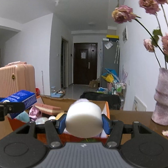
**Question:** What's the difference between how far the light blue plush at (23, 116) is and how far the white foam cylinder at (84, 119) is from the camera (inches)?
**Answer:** 4.5 inches.

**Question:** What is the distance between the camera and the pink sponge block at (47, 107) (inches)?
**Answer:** 14.1 inches.

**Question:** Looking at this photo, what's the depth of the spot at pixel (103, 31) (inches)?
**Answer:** 154.5 inches.

